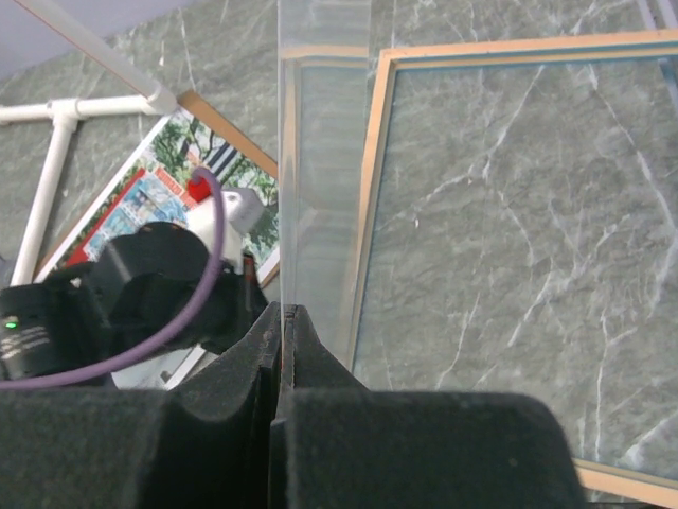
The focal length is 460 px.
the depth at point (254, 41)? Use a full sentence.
Relative to the camera, point (254, 41) sits at a depth of 641mm.
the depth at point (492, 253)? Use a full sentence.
Relative to the camera, point (492, 253) sits at a depth of 487mm.
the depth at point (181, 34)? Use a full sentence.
Relative to the camera, point (181, 34) sits at a depth of 686mm.
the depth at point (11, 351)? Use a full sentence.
Relative to the camera, point (11, 351) sits at a depth of 262mm.
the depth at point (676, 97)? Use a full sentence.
Relative to the camera, point (676, 97) sits at a depth of 474mm.
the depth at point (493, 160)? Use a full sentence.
Relative to the camera, point (493, 160) sits at a depth of 509mm.
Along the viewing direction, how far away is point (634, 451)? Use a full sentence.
Looking through the camera, point (634, 451) is about 416mm away.
